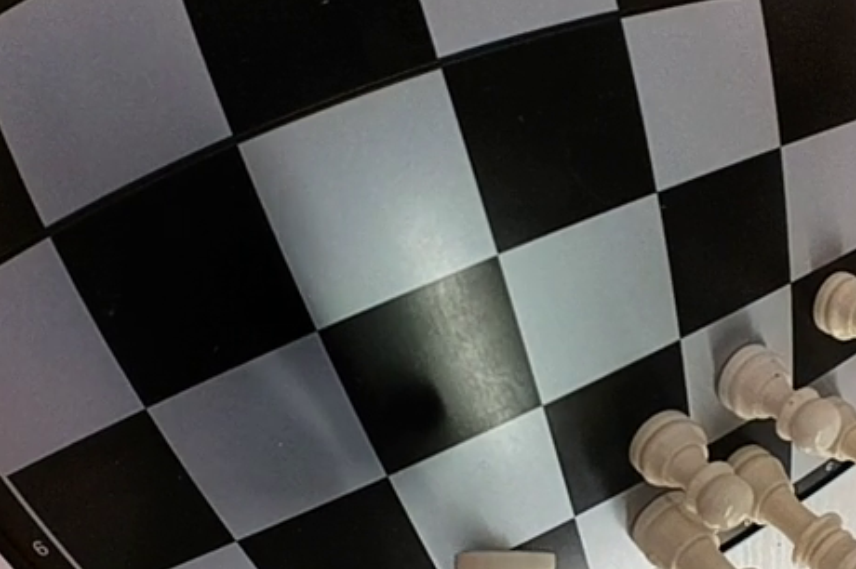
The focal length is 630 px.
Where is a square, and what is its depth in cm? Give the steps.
Location: (371, 227)
Edge pixels: (277, 237), (467, 160)
Size in the image = √((467 − 277)² + (237 − 160)²) = 205 px
Real size ≈ 3.1 cm
Distance from the camera = focal length × real size ÷ size in the image = 630 × 3.1 ÷ 205 = 9.5 cm
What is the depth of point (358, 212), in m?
0.092
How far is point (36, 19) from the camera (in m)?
0.063
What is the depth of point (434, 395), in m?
0.110
